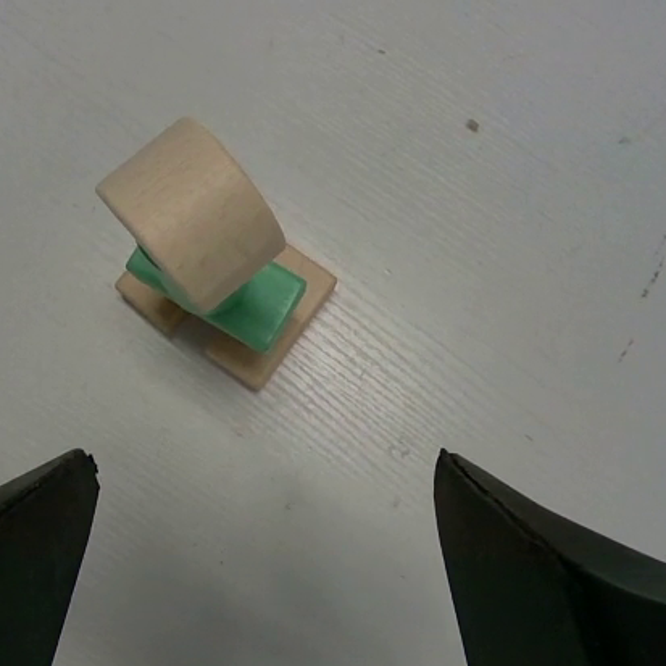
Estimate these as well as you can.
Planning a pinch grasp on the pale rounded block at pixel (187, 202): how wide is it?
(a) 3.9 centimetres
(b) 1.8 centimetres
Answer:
a
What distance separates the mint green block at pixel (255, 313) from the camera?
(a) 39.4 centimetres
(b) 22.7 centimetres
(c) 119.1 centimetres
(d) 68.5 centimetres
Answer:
b
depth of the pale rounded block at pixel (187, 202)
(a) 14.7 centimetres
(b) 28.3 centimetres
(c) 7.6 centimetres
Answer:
a
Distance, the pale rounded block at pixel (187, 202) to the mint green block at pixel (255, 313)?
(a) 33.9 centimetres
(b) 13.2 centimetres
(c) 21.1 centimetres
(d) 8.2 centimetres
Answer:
d
